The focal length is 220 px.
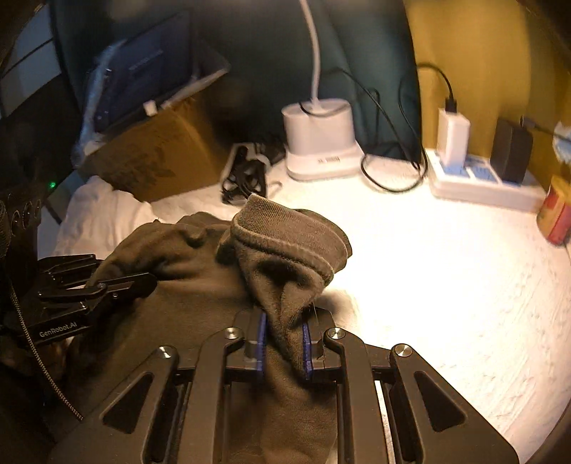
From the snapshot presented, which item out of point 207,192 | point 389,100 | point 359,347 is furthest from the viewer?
point 207,192

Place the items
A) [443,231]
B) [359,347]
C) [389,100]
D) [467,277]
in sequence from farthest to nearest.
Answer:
[389,100] → [443,231] → [467,277] → [359,347]

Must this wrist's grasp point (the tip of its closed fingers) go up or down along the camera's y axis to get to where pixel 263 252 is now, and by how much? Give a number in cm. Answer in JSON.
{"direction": "up", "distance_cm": 2.7}

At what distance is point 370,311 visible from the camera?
138mm

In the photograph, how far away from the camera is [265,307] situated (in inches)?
3.74

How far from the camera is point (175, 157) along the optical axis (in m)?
0.253

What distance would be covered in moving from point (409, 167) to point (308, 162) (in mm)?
132

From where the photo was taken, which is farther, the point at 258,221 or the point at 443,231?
the point at 443,231

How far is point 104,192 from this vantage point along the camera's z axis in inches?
9.33

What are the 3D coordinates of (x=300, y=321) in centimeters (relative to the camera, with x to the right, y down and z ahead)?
(0.8, 3.8, 9.0)

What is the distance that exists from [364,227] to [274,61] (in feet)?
0.765

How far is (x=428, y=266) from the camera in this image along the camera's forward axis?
14.8cm

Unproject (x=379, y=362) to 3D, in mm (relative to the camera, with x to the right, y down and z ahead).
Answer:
(34, 46, 63)

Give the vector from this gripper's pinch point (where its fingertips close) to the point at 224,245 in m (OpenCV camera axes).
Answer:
(-0.040, -0.028, 0.014)

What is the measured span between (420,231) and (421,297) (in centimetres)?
6.7

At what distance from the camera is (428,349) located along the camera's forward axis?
106 millimetres

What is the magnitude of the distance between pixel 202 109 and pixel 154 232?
0.196m

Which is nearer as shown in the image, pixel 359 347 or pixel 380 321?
pixel 359 347

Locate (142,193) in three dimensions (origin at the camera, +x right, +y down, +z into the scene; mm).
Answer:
(-222, -61, 292)

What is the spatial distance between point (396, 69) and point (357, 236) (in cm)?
20.3

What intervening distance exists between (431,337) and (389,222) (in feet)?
0.363

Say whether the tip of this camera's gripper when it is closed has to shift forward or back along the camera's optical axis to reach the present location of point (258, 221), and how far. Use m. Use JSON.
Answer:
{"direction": "back", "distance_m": 0.022}

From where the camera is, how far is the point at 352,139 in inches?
10.51

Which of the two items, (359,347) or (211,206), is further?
(211,206)

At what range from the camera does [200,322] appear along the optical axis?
12.6cm

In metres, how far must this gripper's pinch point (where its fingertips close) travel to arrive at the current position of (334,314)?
0.044

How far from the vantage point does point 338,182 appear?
0.798ft
